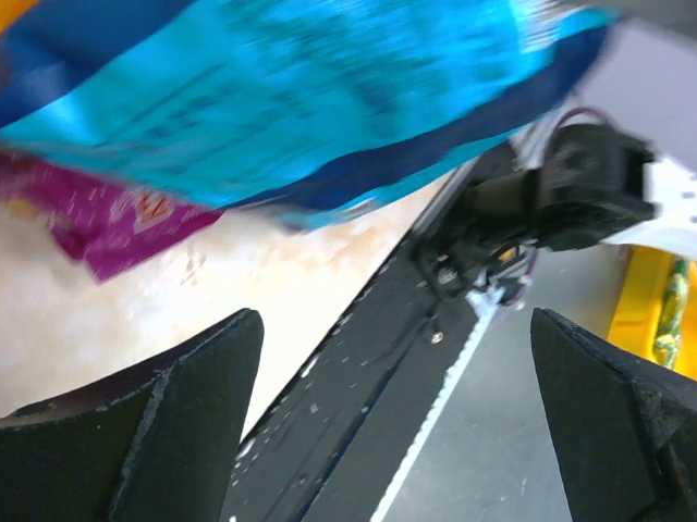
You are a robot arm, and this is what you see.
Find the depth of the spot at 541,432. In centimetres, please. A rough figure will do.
It's 49 centimetres away.
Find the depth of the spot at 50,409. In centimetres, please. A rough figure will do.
It's 8 centimetres away.
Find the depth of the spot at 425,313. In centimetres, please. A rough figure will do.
It's 39 centimetres away.
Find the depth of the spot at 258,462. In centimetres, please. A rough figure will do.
It's 29 centimetres away.
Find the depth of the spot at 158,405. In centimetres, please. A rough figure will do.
It's 9 centimetres away.
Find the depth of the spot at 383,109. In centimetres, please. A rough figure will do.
It's 14 centimetres away.
